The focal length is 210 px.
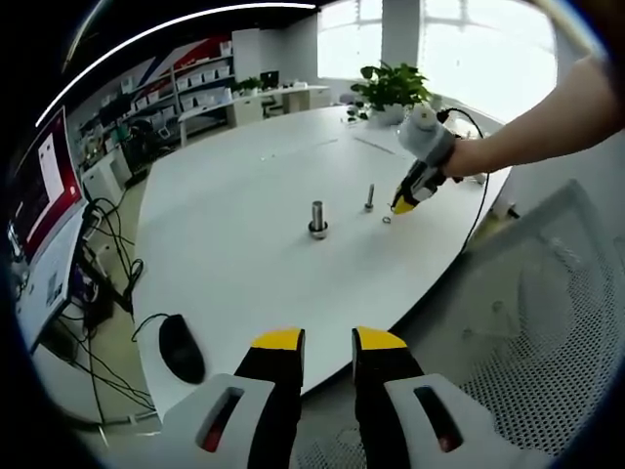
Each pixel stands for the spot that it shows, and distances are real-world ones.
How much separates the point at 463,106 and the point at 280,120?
2212 millimetres

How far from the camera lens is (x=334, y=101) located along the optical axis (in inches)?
123.88

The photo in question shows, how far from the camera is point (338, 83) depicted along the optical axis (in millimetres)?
3047

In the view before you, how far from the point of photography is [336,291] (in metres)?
0.298

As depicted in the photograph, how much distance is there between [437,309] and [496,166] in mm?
245

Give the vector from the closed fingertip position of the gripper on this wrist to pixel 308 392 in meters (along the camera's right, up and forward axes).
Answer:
(-0.018, -0.139, 0.077)

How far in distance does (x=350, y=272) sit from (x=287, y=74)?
17.534 ft

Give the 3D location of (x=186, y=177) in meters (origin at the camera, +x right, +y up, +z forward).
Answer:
(-0.490, 0.213, 0.587)

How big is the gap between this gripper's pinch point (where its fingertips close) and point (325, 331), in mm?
151

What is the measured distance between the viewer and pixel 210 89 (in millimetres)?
3487

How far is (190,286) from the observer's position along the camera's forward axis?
298 mm

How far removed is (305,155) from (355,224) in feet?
1.158

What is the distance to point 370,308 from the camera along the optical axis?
0.910 feet

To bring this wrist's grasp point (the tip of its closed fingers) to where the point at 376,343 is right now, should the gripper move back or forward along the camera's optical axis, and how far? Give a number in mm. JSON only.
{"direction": "back", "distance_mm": 40}

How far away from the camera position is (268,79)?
2825mm

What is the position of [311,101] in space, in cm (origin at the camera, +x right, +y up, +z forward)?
(-22.1, 215.9, 275.8)

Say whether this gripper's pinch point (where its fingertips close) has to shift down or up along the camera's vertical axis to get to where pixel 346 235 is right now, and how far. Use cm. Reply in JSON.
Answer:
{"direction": "up", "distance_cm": 5.4}

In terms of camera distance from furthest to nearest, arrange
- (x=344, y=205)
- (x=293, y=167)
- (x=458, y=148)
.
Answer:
(x=293, y=167) > (x=344, y=205) > (x=458, y=148)

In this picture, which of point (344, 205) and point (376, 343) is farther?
point (344, 205)

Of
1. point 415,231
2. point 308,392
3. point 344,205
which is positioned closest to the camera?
point 308,392

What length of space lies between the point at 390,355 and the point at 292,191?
1.476ft

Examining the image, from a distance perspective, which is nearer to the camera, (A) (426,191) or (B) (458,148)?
(B) (458,148)

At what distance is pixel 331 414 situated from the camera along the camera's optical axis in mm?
180

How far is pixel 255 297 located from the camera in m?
0.290

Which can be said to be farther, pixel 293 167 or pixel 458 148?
pixel 293 167

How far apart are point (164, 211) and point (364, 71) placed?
1.068 metres

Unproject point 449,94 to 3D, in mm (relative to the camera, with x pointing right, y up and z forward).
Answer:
(1527, 1757, 1730)
